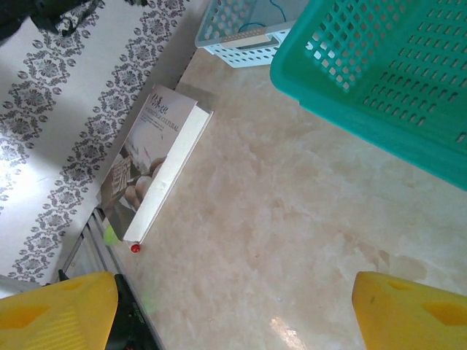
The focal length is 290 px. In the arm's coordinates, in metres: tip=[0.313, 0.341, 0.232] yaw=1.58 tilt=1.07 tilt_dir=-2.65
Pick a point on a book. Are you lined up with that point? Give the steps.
Book: pixel (157, 161)
Where the gripper would land if it went straight down: (398, 299)
Offset right in the image ≈ -0.309 m
Offset up in the image ≈ 0.224 m
Image right, in the arm's axes = (cos(yaw), sin(yaw)) = (cos(1.58), sin(1.58)) = (-0.009, 1.000)
Image up, in the arm's axes = (-sin(yaw), cos(yaw)) = (-1.000, -0.009)
Move = offset right × image right + offset up × image up = -0.309 × (-0.009, 1.000) + 0.224 × (-1.000, -0.009) = (-0.221, -0.311) m
Target = tip + move = (0.313, 0.341) + (-0.221, -0.311) = (0.092, 0.030) m
Distance to move = √((-0.221)² + (-0.311)²) = 0.382 m
Lined up (within 0.02 m)? 0.382 ≥ 0.02, so no
